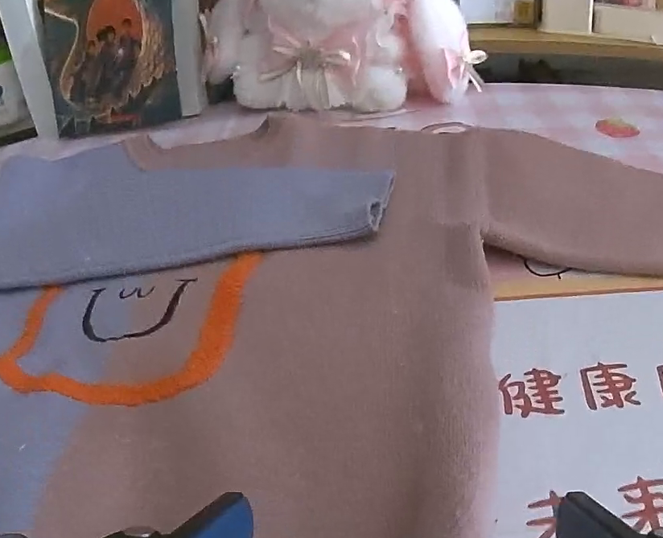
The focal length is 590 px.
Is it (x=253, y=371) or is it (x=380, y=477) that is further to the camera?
(x=253, y=371)

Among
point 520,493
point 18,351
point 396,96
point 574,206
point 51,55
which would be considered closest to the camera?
point 520,493

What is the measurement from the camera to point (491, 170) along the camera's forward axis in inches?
15.11

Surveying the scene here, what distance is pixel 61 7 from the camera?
1.743 feet

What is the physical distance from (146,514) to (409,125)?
0.369 m

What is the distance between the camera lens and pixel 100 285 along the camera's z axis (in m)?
0.341

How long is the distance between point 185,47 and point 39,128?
21.9 centimetres

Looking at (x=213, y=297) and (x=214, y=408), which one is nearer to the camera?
(x=214, y=408)

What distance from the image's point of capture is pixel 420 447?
217 millimetres

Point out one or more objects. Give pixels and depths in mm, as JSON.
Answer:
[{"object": "lilac-and-pink knitted sweater", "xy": [277, 403], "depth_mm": 246}, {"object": "white plush bunny", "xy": [333, 33], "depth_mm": 475}]

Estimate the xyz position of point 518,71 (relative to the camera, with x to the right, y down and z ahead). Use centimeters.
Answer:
(20.0, -22.5, 62.2)

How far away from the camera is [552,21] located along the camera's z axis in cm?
55.1

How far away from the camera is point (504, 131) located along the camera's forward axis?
0.420 m

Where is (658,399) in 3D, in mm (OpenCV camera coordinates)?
(141, 54, 228)

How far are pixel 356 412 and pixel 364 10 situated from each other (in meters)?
0.351

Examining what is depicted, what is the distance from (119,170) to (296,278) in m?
0.219

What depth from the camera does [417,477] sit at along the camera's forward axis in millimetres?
206

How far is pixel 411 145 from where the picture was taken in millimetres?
429
